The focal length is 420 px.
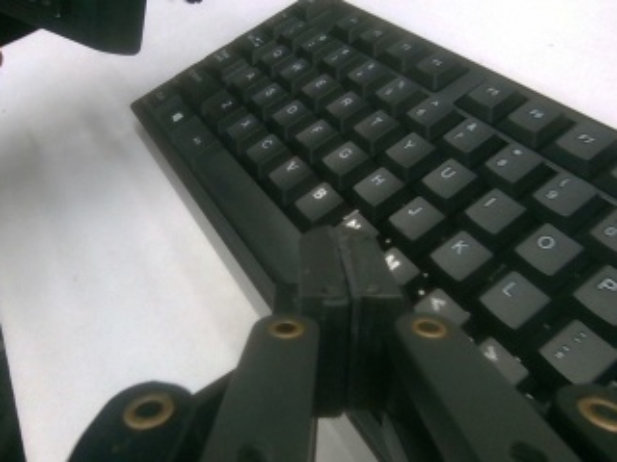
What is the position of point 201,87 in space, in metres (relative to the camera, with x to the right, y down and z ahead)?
(-0.054, -0.072, 0.207)

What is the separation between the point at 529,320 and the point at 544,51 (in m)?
0.153

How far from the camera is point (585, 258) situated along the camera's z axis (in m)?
0.119

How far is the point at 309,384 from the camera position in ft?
0.184

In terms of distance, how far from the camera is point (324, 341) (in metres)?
0.075

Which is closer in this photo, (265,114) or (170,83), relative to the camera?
(265,114)

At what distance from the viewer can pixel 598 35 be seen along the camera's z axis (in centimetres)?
20.1

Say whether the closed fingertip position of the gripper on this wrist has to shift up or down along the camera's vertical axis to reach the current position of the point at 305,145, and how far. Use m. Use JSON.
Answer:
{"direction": "up", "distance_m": 0.043}

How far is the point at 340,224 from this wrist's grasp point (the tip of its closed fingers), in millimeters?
31

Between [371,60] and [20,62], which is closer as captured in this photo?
[371,60]

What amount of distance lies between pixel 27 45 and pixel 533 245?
379 millimetres

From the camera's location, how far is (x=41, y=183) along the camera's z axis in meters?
0.219

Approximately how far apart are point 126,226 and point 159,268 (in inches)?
1.31

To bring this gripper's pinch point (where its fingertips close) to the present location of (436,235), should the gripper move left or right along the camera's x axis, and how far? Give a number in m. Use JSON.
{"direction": "right", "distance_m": 0.035}

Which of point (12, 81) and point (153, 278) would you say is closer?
point (153, 278)

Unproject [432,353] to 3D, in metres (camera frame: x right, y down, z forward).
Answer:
(0.018, 0.018, 0.063)

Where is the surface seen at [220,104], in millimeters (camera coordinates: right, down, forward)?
(-41, -59, 196)

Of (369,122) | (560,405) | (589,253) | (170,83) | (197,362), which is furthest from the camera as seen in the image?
(170,83)

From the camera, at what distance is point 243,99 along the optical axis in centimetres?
19.7

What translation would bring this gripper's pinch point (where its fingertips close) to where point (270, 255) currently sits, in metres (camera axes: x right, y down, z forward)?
(-0.019, 0.000, 0.032)

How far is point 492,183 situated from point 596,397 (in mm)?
97

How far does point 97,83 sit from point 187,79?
0.305 ft

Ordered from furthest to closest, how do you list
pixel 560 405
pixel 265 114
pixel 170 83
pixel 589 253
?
pixel 170 83 → pixel 265 114 → pixel 589 253 → pixel 560 405

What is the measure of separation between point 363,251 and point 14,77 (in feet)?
1.062

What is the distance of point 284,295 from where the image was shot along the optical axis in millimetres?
84

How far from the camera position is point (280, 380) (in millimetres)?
57

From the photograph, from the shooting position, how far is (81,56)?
0.960 feet
